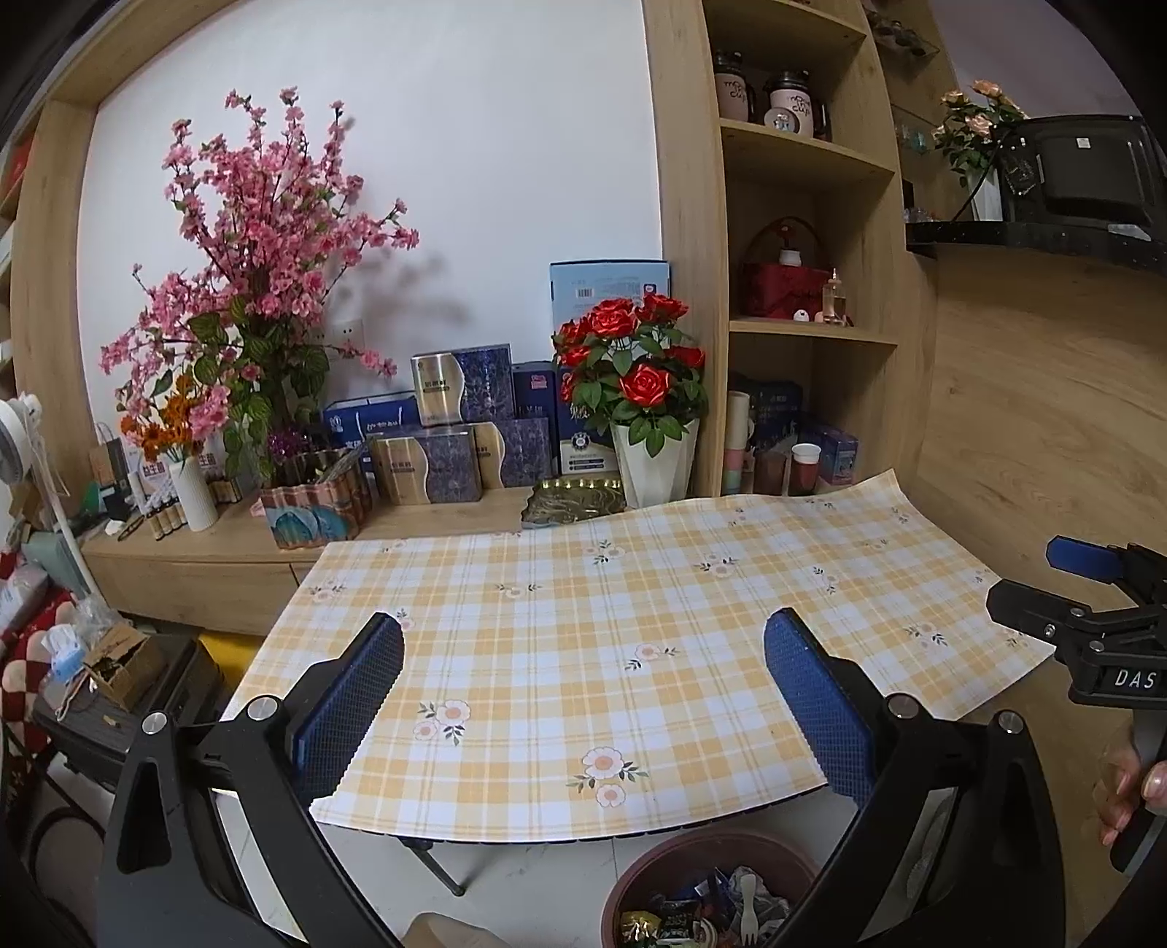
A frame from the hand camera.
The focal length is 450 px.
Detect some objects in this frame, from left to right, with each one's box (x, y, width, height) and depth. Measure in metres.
pink blossom plant: [100, 87, 318, 393], 0.747 m
blue gold box: [369, 426, 113, 79], 0.945 m
blue gold box: [411, 345, 104, 82], 0.917 m
blue gold box: [470, 418, 81, 71], 0.999 m
light blue box: [550, 260, 120, 69], 0.932 m
white pot red flowers: [553, 292, 154, 216], 0.712 m
blue gold box: [557, 401, 62, 76], 1.070 m
red gift basket: [740, 217, 91, 103], 0.883 m
red cup: [788, 443, 33, 54], 0.878 m

